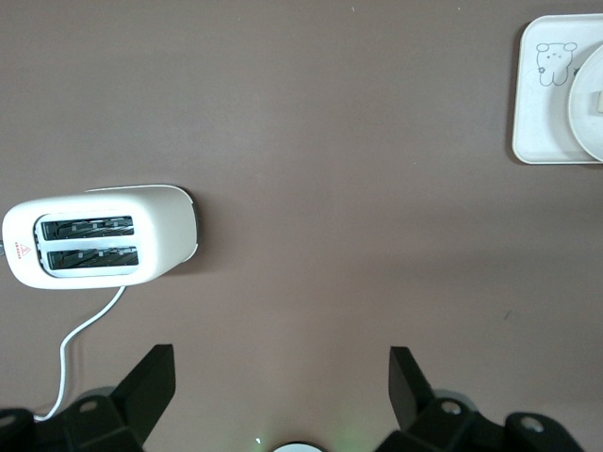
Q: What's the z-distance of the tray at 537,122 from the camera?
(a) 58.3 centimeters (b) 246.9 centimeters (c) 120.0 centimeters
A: (a)
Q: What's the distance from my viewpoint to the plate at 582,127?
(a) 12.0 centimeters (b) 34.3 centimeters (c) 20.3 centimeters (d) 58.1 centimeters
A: (d)
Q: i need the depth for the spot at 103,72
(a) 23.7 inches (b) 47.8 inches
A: (a)
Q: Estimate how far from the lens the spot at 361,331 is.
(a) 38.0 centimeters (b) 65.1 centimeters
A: (b)
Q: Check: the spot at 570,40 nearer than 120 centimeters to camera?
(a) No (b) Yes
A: (b)
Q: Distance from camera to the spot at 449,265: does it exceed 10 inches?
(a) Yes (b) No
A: (a)
